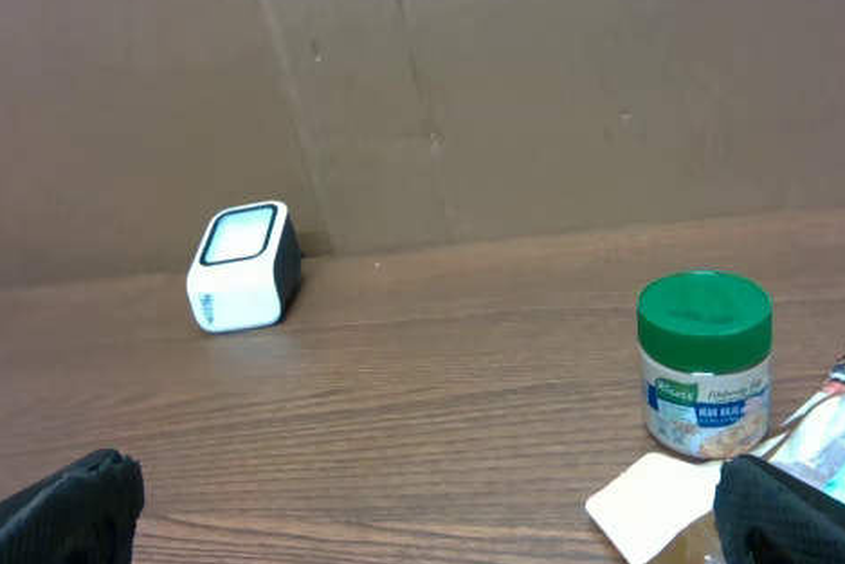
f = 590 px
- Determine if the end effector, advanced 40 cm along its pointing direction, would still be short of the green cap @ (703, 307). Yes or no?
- no
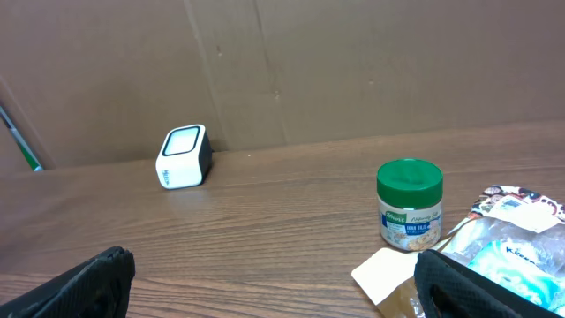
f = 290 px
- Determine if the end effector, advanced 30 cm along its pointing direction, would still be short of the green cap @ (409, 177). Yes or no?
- no
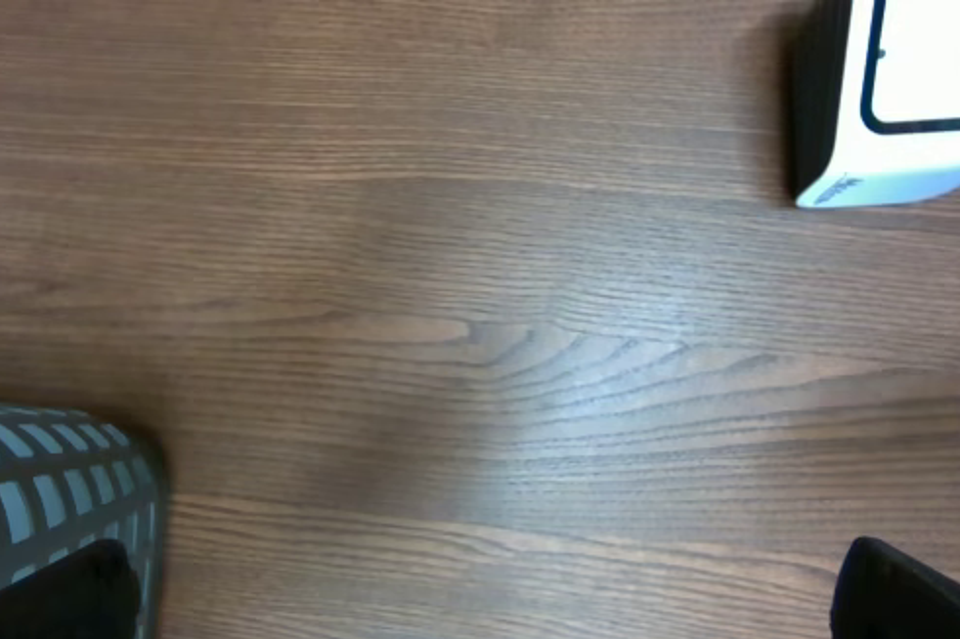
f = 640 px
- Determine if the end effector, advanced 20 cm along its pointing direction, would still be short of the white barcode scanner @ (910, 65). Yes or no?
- yes
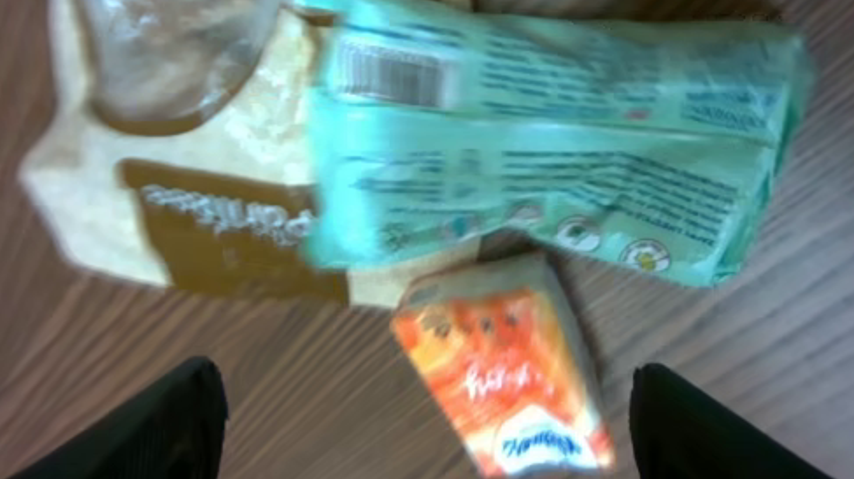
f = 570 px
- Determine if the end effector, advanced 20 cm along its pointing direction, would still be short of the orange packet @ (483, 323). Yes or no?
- no
